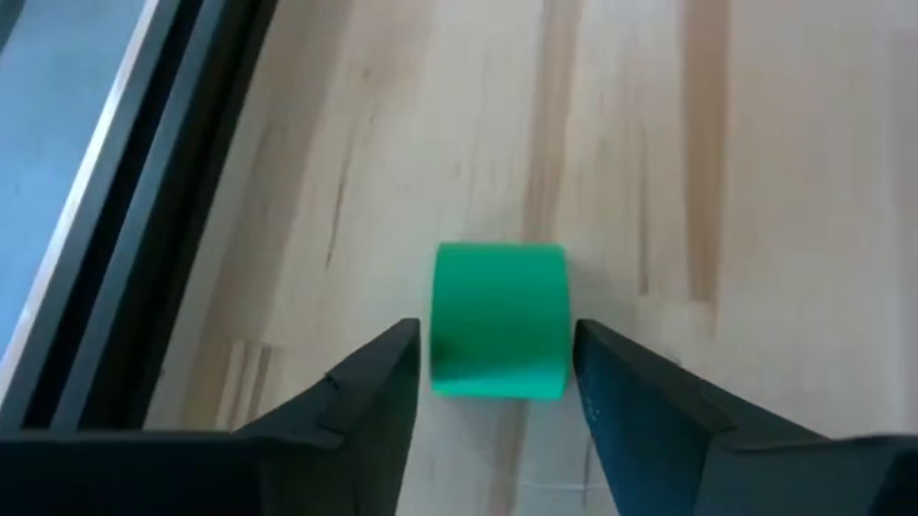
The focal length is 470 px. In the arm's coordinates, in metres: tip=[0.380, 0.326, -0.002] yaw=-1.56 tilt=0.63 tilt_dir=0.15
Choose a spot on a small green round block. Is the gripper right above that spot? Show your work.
Small green round block: at (502, 303)
Where the gripper would land: (504, 343)
Offset right in the image ≈ 0.000 m
Offset up in the image ≈ 0.008 m
Image right, in the arm's axes = (cos(yaw), sin(yaw)) = (cos(-1.56), sin(-1.56)) = (0.011, -1.000)
Image up, in the arm's axes = (-sin(yaw), cos(yaw)) = (1.000, 0.011)
Move = offset right × image right + offset up × image up = 0.000 × (0.011, -1.000) + 0.008 × (1.000, 0.011) = (0.008, 0.000) m
New position = tip + move = (0.380, 0.326) + (0.008, 0.000) = (0.388, 0.326) m
Length of the move = √(0.008² + 0.000²) = 0.008 m
Lined up (within 0.02 m)? 0.008 < 0.02, so yes
